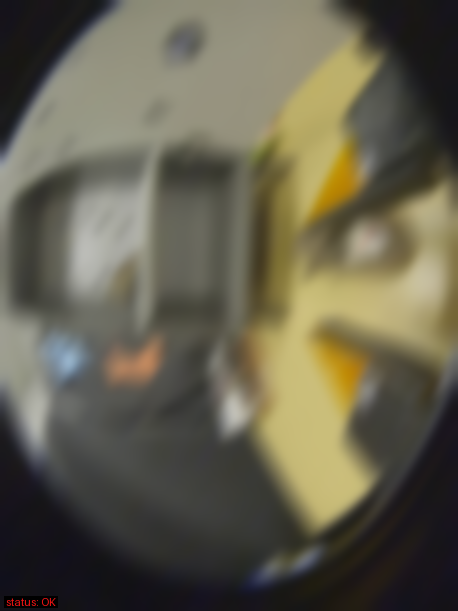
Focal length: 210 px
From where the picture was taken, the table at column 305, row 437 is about 34.6 cm away.
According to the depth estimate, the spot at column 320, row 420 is 31.0 cm from the camera.
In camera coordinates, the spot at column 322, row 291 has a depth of 32.0 cm.
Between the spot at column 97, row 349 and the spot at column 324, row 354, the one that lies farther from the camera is the spot at column 97, row 349.
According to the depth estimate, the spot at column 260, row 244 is 54.4 cm from the camera.
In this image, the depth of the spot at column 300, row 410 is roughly 37.7 cm.
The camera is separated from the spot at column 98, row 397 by 82.2 cm.
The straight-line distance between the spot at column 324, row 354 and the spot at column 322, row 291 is 23.5 cm.
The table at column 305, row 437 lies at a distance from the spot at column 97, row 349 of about 98.2 cm.
